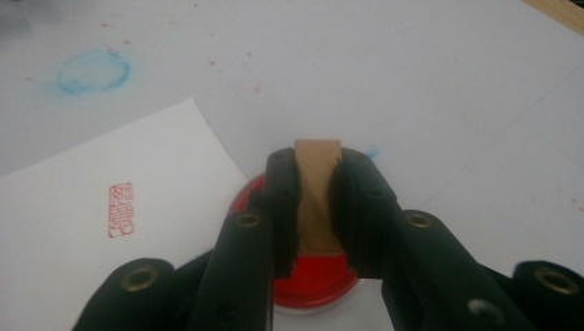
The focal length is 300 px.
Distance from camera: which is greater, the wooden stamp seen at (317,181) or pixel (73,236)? Pixel (73,236), it's more distant.
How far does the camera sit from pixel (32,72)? Estimated at 21.5 cm.
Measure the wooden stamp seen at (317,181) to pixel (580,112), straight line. Approximately 26.5 cm.
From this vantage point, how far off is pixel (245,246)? Pixel (245,246) sits about 6.5 cm away.
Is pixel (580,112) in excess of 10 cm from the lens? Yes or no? Yes
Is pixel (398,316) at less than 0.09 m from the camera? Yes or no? Yes
